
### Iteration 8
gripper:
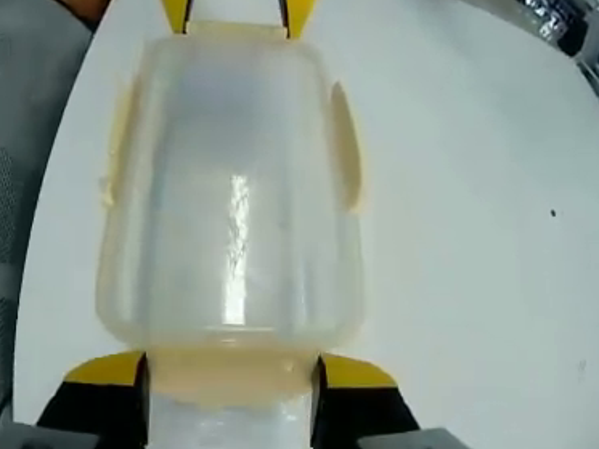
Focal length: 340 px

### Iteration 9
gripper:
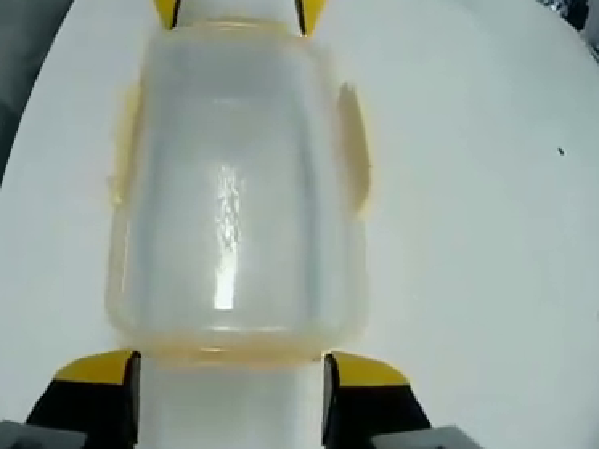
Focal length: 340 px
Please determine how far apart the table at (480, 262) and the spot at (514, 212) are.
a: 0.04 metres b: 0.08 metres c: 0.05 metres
b

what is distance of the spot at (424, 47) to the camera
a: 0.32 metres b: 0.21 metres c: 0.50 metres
a

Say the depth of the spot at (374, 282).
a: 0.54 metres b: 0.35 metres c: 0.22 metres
c

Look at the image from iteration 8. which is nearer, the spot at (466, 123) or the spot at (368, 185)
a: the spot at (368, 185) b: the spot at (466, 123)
a

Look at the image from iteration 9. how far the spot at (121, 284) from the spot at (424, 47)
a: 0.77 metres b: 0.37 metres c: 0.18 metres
b

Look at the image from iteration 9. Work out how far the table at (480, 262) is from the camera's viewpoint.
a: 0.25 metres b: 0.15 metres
a

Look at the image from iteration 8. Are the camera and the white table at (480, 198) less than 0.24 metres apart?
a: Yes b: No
b

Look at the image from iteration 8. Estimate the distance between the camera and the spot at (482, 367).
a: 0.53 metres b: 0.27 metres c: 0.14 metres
b

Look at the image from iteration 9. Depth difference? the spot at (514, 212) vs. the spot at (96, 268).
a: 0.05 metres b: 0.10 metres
b

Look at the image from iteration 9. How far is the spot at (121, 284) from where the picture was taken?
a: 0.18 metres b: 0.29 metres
a

